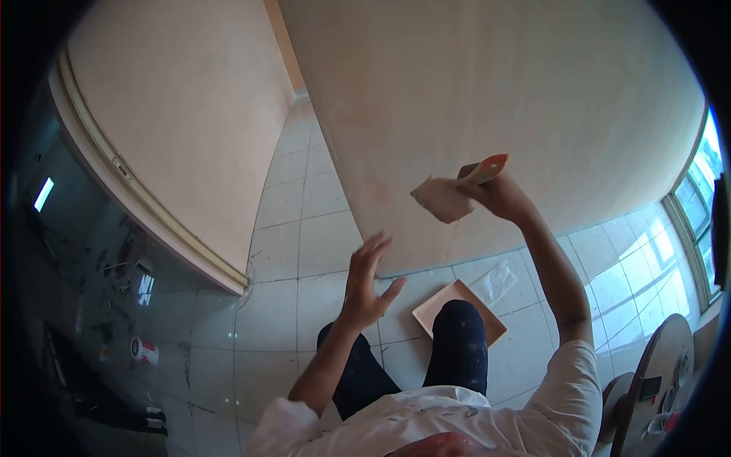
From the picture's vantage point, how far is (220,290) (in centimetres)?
115.8

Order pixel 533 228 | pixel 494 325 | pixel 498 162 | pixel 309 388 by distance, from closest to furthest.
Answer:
pixel 498 162, pixel 533 228, pixel 309 388, pixel 494 325

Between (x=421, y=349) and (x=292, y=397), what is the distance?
0.61 m

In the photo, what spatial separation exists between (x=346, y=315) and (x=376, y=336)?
653 mm

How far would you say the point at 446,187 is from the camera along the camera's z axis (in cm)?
34.7

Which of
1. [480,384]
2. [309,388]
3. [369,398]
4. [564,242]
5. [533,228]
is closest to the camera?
[533,228]

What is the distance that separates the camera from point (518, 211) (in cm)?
30.6

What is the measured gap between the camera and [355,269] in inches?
15.98

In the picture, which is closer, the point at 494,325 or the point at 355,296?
the point at 355,296

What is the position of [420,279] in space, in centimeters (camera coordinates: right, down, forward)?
(22.3, 21.7, 104.9)

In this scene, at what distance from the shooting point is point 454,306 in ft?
2.23

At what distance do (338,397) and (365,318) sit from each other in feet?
1.22

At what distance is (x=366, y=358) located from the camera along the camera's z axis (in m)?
0.61

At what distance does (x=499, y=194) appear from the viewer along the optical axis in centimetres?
30.9

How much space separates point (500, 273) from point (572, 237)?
0.58 metres

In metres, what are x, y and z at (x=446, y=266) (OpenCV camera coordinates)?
(0.349, 0.161, 1.051)

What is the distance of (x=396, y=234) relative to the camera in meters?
0.79

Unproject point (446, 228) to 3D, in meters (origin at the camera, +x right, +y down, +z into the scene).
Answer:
(0.286, -0.015, 0.864)

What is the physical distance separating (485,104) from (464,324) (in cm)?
57.8

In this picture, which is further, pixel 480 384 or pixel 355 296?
pixel 480 384

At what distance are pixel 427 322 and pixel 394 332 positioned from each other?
0.488ft

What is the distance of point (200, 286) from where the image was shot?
3.795 ft

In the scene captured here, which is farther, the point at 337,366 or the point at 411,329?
the point at 411,329
